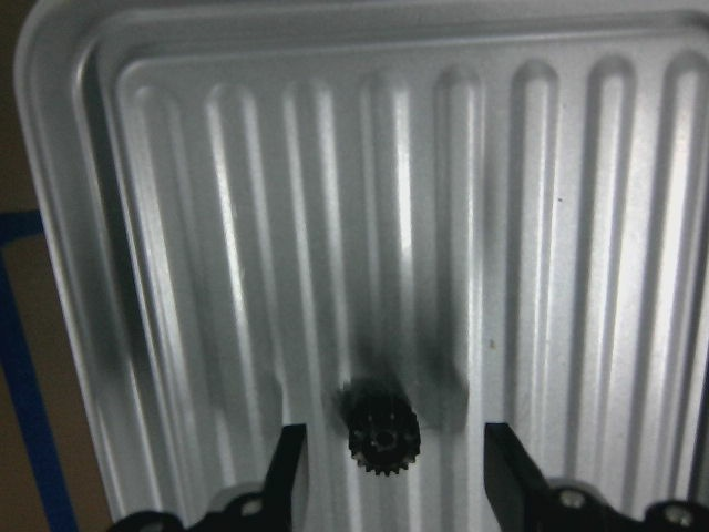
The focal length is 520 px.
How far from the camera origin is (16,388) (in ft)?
0.528

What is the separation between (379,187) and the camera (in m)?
0.144

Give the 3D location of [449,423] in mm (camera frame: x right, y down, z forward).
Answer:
(30, 50, 165)

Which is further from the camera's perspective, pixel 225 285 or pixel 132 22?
pixel 225 285

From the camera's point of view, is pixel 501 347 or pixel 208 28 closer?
pixel 208 28

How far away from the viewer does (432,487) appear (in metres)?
0.171

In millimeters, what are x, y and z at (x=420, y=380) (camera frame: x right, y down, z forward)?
(20, 36, 161)

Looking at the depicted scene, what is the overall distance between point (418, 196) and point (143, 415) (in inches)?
4.28

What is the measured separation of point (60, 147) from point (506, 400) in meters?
0.148

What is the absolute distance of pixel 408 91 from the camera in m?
0.137

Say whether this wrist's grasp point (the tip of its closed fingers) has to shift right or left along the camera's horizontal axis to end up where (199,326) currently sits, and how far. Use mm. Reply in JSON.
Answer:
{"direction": "left", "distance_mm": 59}

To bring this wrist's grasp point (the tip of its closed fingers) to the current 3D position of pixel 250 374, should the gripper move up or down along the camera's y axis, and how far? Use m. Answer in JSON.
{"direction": "up", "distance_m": 0.024}

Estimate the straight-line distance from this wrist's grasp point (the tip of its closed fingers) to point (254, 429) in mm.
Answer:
45

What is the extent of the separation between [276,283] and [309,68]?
60 millimetres

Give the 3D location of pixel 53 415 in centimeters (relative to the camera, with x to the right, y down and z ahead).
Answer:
(-9.6, 4.7, 16.3)

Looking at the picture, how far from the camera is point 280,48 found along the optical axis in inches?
5.27

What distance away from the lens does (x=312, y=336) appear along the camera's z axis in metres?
0.156

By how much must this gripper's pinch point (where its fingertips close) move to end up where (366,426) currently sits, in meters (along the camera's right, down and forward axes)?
(-0.009, -0.010, -0.007)

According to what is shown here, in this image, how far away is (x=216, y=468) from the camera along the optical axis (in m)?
0.168

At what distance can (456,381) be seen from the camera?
0.161m

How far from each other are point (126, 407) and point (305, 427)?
0.186 ft

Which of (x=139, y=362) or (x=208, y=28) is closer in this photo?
(x=208, y=28)

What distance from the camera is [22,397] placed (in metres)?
0.162

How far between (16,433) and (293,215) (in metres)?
0.116

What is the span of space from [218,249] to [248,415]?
0.054 meters
